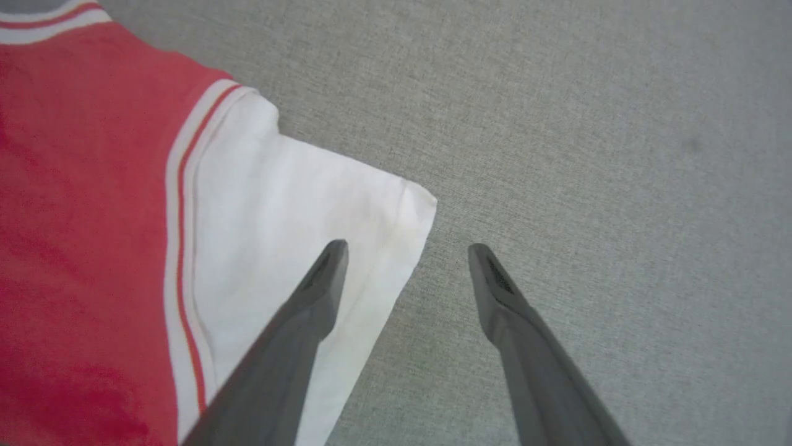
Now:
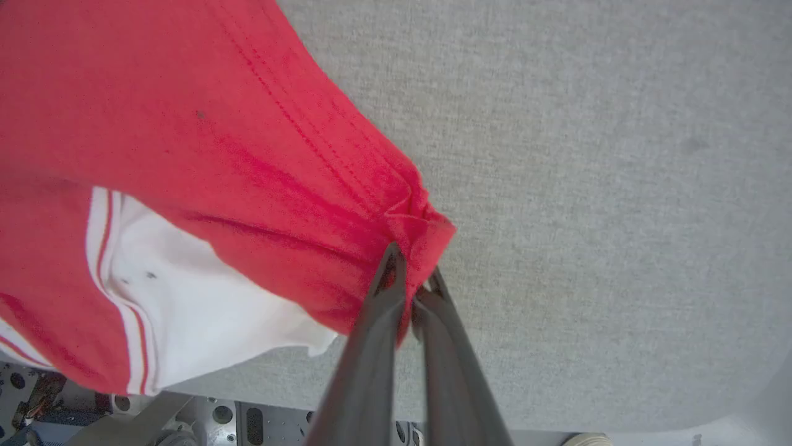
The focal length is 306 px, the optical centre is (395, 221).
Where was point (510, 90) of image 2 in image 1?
[590, 240]
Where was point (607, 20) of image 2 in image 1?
[657, 204]
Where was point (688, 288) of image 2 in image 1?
[703, 428]
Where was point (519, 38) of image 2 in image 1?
[600, 203]
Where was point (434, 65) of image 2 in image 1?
[540, 208]
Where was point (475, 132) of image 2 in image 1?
[561, 266]
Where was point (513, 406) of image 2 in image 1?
out of view
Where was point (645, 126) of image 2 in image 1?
[678, 286]
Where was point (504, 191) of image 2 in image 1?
[577, 319]
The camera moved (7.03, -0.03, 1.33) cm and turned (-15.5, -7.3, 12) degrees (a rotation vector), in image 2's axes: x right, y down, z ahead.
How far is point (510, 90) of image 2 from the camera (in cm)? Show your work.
In image 1: (590, 240)
Lens distortion: small
With the camera's turn undone = (590, 240) rotated by (15.5, 7.3, -12) degrees = (650, 102)
Shift in x = 650 - 510 = 140 px
Pixels from centre = 650 - 395 = 255 px
Depth = (focal length * move right - pixels from centre * move ahead) / shift = (306 * 7.03 - 255 * 1.33) / 140 = (2151.18 - 339.15) / 140 = 1812.03 / 140 = 12.9 cm
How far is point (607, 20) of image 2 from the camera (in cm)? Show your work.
In image 1: (657, 204)
Lens distortion: small
With the camera's turn undone = (657, 204) rotated by (15.5, 7.3, -12) degrees = (740, 36)
Shift in x = 740 - 607 = 133 px
Pixels from centre = 740 - 395 = 345 px
Depth = (focal length * move right - pixels from centre * move ahead) / shift = (306 * 7.03 - 345 * 1.33) / 133 = (2151.18 - 458.85) / 133 = 1692.33 / 133 = 12.7 cm
